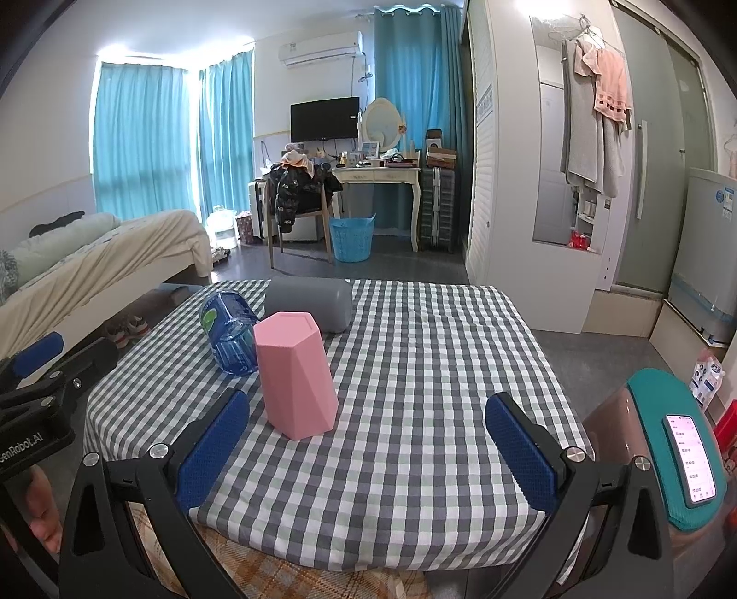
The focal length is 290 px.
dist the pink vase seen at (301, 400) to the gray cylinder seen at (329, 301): 6.1 inches.
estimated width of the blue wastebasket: 11.8 inches.
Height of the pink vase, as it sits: 3.7 inches.
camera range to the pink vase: 8.1 inches.
